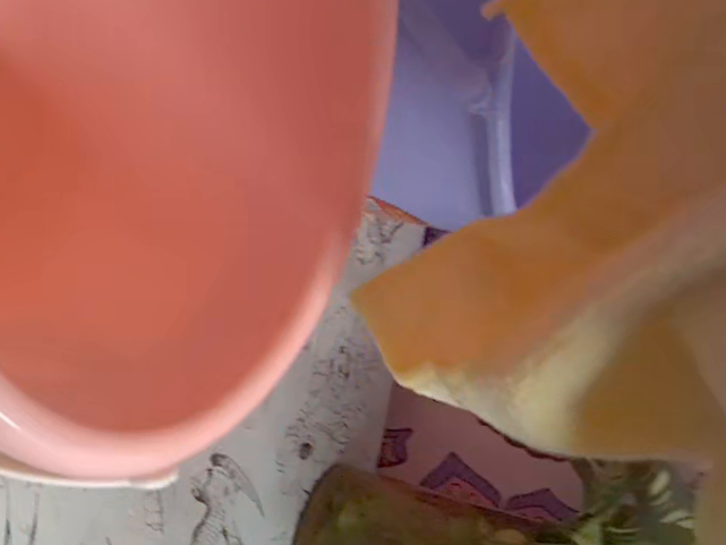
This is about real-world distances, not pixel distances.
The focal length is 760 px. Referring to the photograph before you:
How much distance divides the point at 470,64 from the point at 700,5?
213 mm

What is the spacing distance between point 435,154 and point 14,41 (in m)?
0.22

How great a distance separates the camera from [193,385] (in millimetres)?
218

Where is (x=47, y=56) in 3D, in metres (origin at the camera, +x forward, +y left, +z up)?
(0.307, 0.130, 0.088)

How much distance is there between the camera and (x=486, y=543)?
677 mm

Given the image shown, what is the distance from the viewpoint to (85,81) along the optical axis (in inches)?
11.83

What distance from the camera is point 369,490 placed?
71.2cm

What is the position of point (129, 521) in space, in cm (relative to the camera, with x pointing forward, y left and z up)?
(47.5, 14.2, -15.0)

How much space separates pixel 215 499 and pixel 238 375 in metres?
0.37

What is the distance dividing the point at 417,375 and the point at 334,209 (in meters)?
0.06

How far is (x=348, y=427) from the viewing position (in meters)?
0.76

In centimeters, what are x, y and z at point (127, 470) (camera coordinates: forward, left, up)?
(18.1, 5.5, -4.6)

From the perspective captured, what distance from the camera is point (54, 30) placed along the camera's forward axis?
301 millimetres

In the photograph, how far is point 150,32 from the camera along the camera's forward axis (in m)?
0.29

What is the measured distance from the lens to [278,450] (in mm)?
644

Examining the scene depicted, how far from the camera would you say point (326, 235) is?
263mm

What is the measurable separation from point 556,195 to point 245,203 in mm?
96
